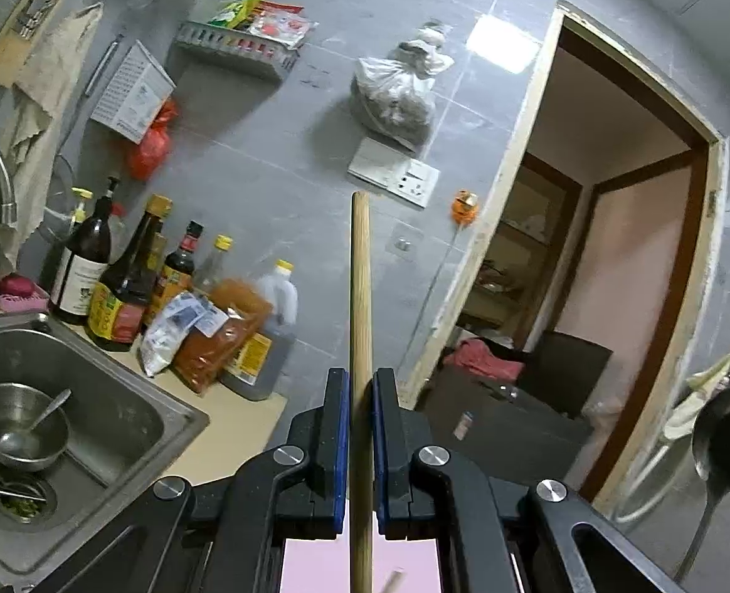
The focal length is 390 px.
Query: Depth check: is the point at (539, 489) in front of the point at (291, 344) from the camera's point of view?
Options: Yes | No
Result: Yes
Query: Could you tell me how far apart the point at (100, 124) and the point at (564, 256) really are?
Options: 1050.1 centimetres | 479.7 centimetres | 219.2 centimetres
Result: 219.2 centimetres
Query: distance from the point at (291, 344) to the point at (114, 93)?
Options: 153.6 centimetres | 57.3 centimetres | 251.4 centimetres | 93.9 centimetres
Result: 57.3 centimetres
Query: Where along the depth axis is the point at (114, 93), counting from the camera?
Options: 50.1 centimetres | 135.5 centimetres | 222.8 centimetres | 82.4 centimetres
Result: 50.1 centimetres
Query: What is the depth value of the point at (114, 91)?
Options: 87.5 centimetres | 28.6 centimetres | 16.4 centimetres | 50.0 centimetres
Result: 50.0 centimetres
